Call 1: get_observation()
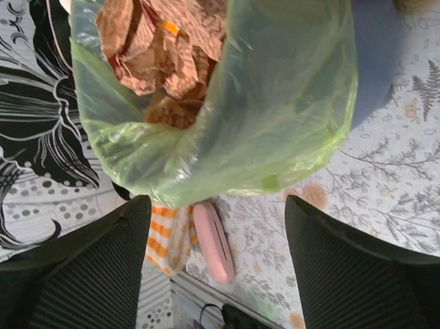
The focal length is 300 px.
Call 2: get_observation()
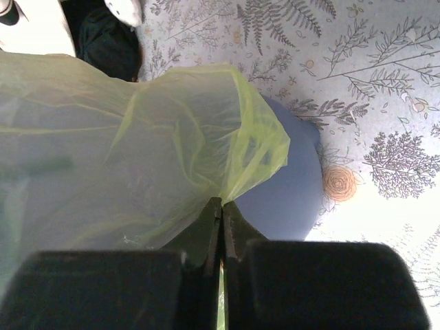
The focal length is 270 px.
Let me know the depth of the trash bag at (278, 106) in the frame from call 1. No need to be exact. 16 cm
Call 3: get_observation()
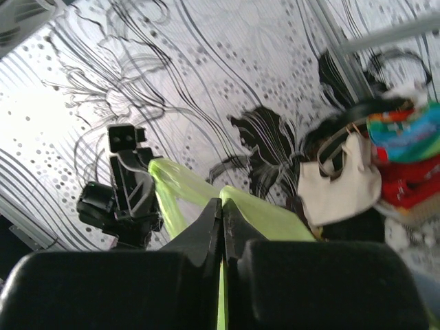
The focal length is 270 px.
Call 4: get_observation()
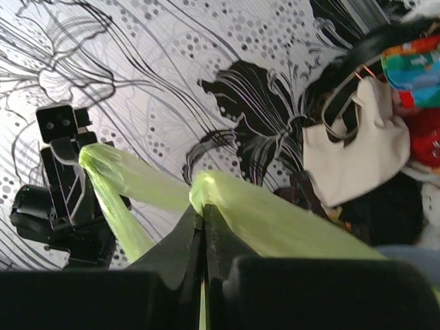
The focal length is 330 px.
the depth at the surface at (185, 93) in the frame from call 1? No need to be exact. 27 cm
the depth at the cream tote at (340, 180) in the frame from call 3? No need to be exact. 77 cm
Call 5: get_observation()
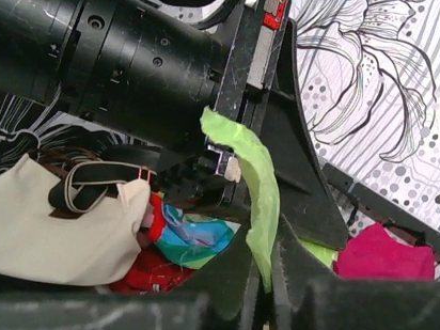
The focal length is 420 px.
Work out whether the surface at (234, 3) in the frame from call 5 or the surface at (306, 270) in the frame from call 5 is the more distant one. the surface at (234, 3) in the frame from call 5
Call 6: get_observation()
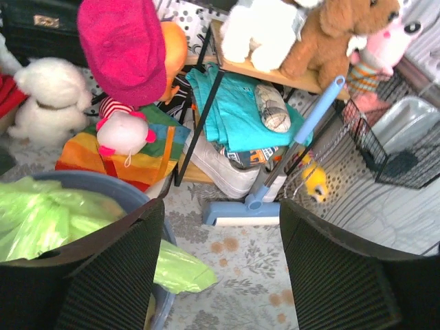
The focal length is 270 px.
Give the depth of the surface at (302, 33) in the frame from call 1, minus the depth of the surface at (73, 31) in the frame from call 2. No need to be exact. -33 cm
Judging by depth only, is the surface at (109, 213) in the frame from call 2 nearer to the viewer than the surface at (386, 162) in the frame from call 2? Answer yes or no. yes
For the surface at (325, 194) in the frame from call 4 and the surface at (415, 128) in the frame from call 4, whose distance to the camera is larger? the surface at (325, 194) in the frame from call 4
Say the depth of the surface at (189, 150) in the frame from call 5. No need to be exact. 19 cm
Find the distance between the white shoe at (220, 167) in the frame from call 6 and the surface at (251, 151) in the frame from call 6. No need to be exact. 14 cm
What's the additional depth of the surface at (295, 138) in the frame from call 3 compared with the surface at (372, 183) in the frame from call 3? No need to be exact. 25 cm
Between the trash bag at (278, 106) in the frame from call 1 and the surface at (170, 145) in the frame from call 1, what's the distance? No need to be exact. 9 cm
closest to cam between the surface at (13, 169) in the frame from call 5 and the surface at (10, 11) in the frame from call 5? the surface at (10, 11) in the frame from call 5
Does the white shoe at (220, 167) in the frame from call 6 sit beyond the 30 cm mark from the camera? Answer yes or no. yes
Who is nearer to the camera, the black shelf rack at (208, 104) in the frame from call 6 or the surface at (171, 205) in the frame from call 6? the black shelf rack at (208, 104) in the frame from call 6
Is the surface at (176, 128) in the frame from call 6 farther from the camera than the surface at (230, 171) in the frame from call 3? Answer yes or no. no
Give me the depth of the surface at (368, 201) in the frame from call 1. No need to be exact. 36 cm
